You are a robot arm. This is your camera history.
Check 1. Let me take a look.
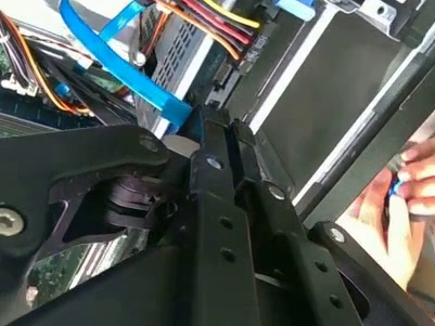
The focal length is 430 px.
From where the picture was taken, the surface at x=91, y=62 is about 26.1 centimetres away.
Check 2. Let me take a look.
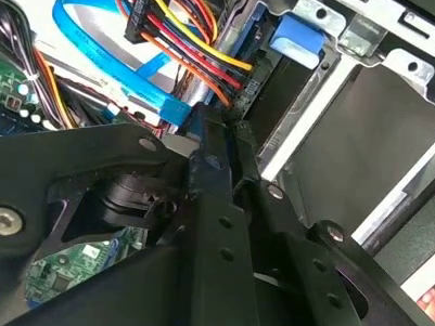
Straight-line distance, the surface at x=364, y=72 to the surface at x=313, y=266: 21.1 centimetres.
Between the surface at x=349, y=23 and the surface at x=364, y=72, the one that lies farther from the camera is the surface at x=364, y=72.
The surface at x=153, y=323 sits 6.9 centimetres from the camera.
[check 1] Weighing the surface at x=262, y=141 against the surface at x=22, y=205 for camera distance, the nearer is the surface at x=22, y=205.
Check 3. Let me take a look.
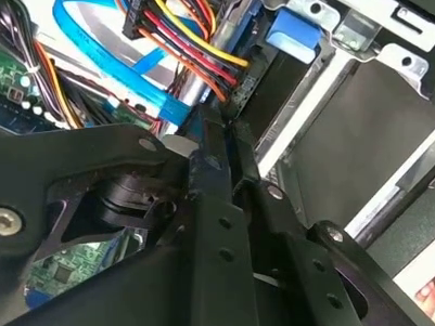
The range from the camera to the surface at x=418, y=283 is 41.0 centimetres.
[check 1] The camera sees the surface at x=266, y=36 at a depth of 17.0 centimetres.
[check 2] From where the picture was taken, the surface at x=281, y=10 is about 14.0 centimetres away.
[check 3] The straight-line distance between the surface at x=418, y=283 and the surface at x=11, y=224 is 41.9 centimetres.
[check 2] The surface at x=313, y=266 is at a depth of 9.5 centimetres.
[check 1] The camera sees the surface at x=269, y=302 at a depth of 8.6 centimetres.
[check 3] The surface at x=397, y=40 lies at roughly 14.3 centimetres from the camera.
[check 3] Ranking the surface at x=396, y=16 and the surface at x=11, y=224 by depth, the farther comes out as the surface at x=396, y=16.
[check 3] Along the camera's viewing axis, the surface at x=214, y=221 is 8.9 centimetres out.
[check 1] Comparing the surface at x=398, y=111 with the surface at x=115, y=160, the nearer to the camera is the surface at x=115, y=160.
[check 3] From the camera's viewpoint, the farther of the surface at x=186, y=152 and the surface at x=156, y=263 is the surface at x=186, y=152.
